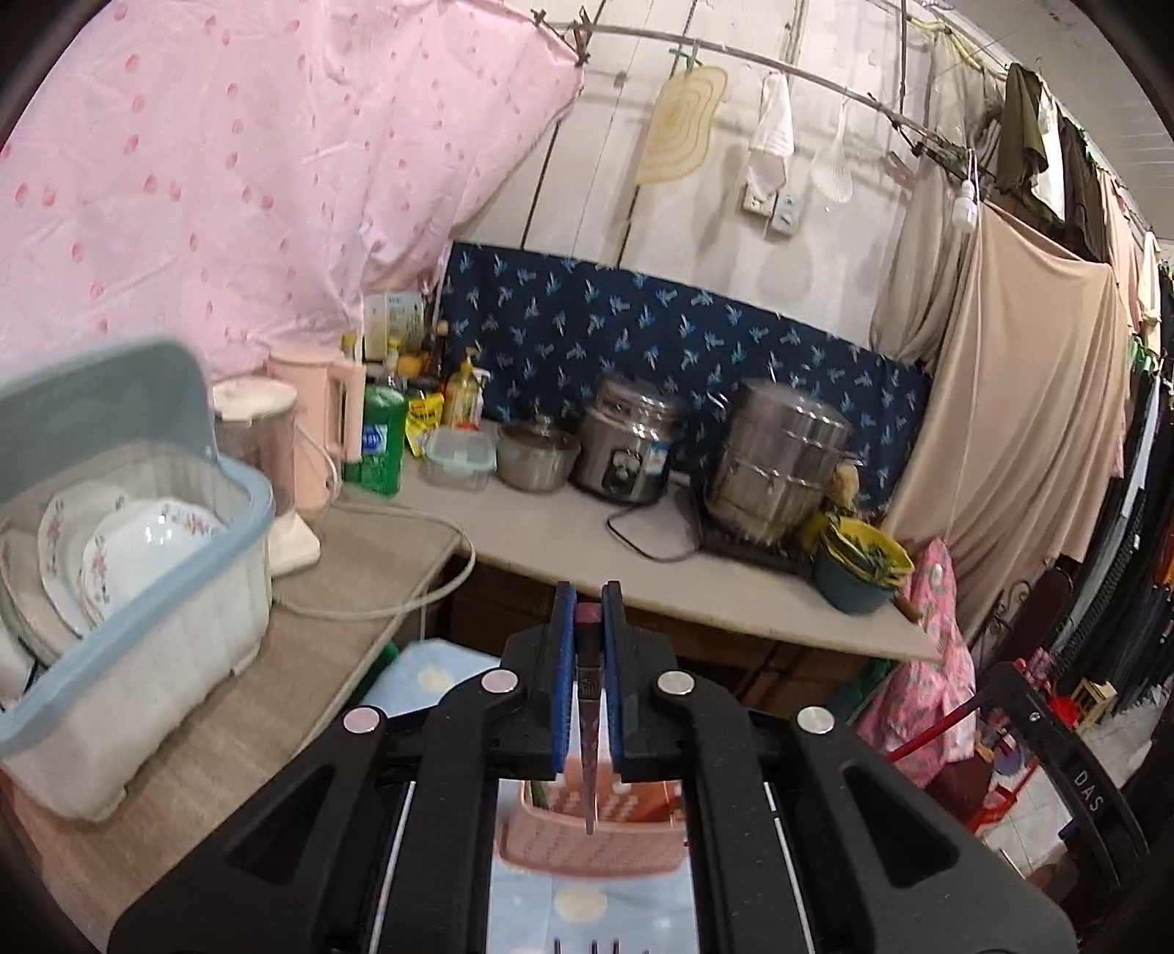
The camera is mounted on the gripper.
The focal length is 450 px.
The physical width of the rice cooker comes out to 21.2 centimetres.
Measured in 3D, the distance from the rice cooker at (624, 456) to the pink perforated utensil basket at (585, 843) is 77.4 centimetres.
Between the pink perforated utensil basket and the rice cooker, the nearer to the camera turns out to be the pink perforated utensil basket.
